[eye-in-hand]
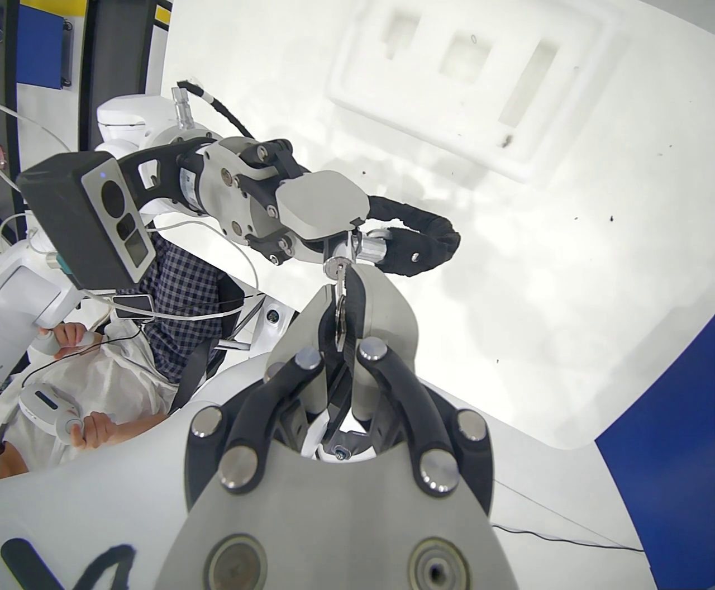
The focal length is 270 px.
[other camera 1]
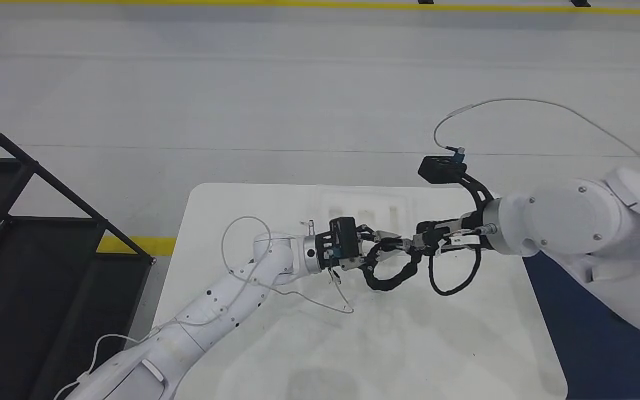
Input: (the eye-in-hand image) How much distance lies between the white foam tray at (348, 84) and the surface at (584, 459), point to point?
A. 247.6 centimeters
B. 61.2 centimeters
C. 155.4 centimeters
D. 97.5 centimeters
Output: C.
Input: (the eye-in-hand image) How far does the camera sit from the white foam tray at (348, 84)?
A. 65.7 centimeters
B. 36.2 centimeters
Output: B.
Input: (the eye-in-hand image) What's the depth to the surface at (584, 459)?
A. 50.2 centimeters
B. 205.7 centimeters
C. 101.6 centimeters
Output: C.
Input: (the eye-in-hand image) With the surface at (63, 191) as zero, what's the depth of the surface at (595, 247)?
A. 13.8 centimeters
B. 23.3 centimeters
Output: B.
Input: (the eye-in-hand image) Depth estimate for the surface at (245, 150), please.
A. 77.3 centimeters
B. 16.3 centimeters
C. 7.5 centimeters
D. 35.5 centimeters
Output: B.
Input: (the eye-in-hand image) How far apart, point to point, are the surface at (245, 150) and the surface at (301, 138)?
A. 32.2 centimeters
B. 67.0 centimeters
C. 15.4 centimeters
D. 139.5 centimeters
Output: A.
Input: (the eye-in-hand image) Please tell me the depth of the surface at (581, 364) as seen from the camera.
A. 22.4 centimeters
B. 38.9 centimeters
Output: B.
